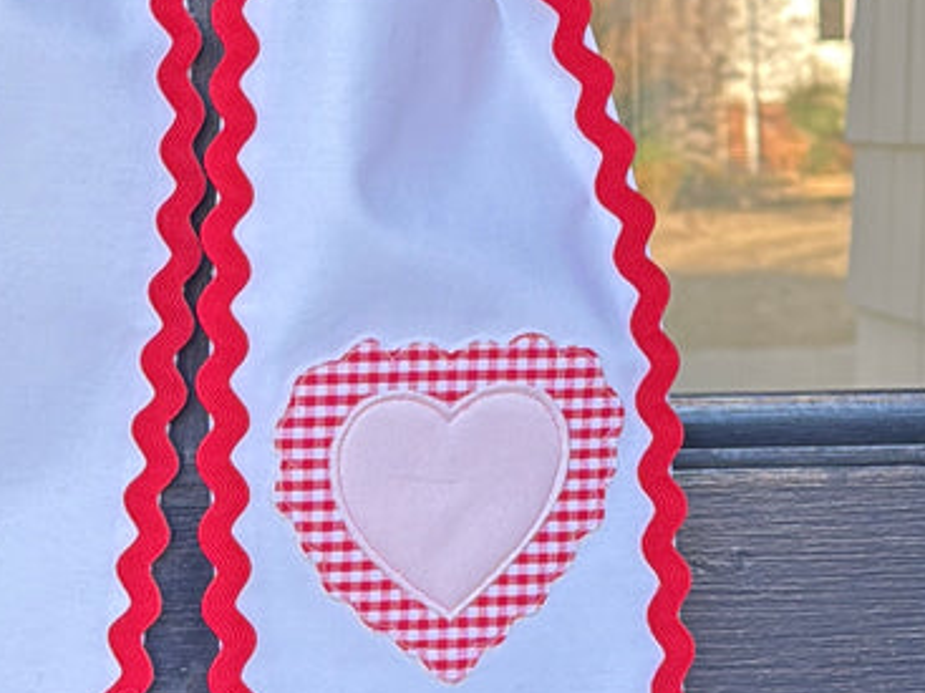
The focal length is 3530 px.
The red and white checkered heart @ column 447, row 482 measures 9.7 cm across.
